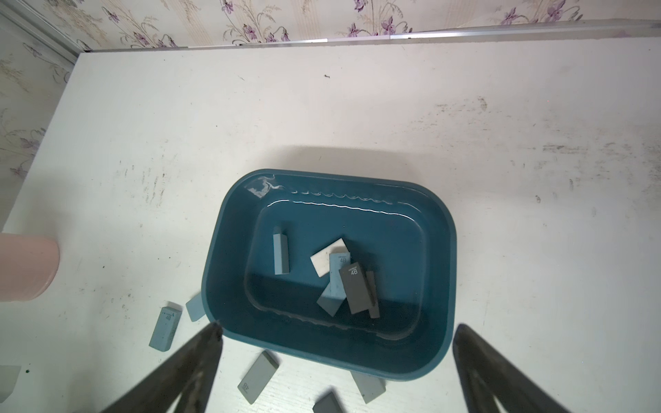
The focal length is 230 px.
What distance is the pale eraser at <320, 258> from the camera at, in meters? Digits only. 0.281
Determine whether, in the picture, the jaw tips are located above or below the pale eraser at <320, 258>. below
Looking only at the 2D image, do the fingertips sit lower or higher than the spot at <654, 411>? higher
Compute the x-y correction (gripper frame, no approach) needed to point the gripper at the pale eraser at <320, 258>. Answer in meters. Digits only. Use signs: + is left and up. [0.017, -0.092]
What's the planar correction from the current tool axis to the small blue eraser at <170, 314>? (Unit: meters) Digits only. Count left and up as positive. [0.212, -0.165]
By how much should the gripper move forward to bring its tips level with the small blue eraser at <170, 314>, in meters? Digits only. 0.145
